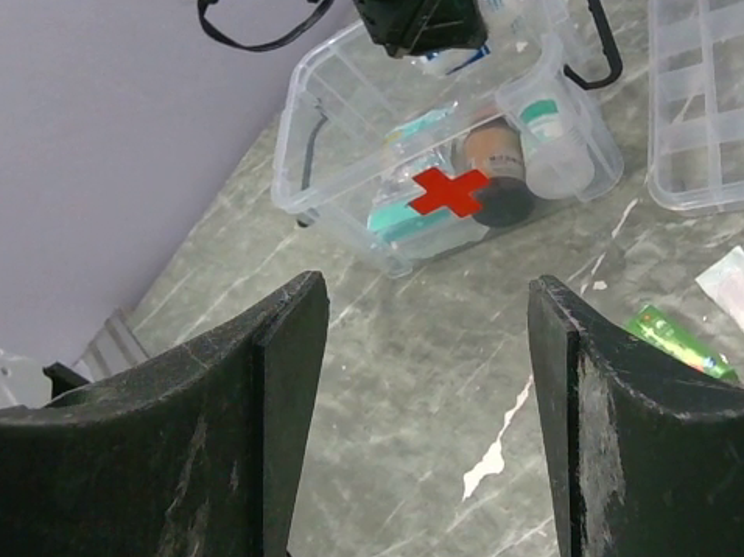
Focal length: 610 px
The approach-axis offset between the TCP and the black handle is 12 inches.
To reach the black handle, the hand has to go right.
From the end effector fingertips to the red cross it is 10 inches.
